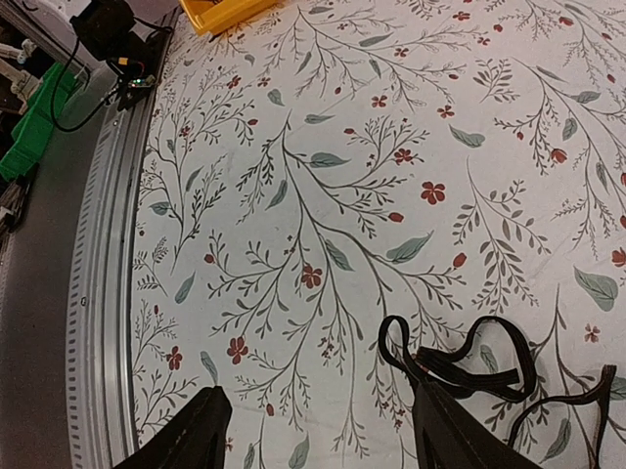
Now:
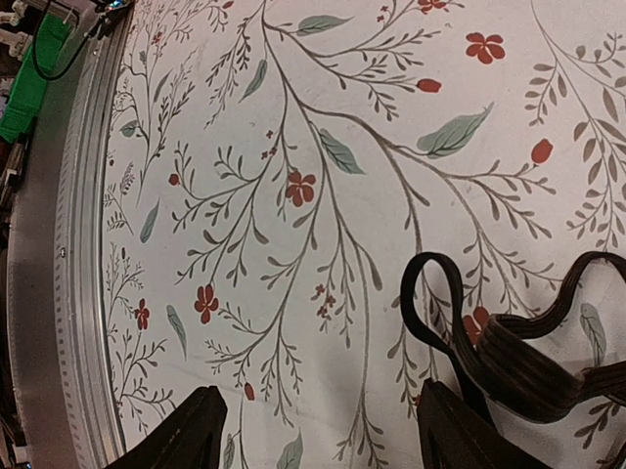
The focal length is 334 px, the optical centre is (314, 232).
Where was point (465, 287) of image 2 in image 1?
[411, 337]
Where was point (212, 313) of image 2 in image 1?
[242, 356]
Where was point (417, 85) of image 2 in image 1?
[389, 216]
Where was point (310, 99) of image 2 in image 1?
[319, 217]
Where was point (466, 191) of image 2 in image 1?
[413, 283]
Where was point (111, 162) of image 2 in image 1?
[142, 233]
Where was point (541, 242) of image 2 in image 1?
[456, 312]
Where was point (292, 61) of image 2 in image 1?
[306, 186]
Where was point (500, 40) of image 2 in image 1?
[443, 188]
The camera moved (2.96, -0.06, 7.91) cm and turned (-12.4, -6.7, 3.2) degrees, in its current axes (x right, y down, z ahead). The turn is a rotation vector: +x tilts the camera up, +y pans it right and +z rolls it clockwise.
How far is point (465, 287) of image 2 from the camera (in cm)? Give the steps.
Same point in image 1: (411, 337)
Lens distortion: too large to triangulate
Depth ≈ 9.9 cm
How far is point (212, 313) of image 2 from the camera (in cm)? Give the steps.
Same point in image 1: (242, 356)
Lens distortion: too large to triangulate
Depth ≈ 15.3 cm
